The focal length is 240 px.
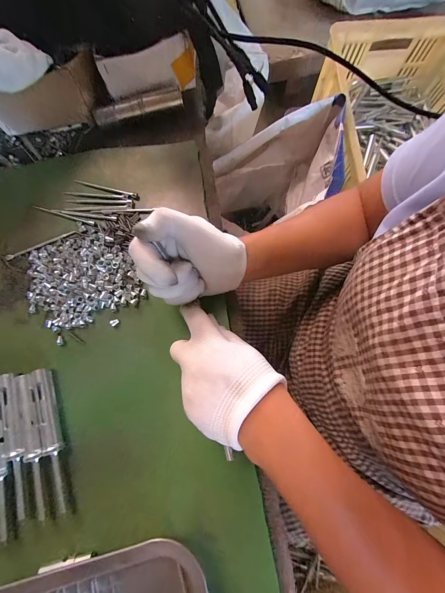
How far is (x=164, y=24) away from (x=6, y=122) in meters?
0.23

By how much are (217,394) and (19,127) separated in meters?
0.43

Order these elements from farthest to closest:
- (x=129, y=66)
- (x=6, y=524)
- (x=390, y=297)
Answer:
1. (x=129, y=66)
2. (x=6, y=524)
3. (x=390, y=297)

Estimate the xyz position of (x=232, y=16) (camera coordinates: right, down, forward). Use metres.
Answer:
(0.023, -0.618, 0.538)

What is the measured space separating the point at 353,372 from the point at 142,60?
443 mm

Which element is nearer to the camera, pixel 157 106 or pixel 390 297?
pixel 390 297

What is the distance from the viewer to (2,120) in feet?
1.03

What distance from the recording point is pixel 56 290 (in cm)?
29.3

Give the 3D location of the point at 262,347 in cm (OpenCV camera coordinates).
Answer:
(6.9, 8.7, 42.1)

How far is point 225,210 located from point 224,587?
80.2cm

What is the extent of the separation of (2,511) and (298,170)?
739 mm

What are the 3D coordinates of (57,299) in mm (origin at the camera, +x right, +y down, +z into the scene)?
(-197, 3, 292)

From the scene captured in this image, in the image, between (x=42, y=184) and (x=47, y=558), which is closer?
(x=47, y=558)

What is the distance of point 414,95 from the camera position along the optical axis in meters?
0.65

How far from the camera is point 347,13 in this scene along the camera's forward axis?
87.7 centimetres

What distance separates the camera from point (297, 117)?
483 millimetres

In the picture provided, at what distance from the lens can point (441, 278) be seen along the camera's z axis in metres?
0.16

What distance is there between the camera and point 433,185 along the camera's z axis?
0.18 metres

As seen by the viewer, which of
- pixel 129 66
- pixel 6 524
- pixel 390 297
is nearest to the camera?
pixel 390 297

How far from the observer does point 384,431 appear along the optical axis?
0.20 meters

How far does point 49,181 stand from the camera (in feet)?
1.07

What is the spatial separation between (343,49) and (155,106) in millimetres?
531
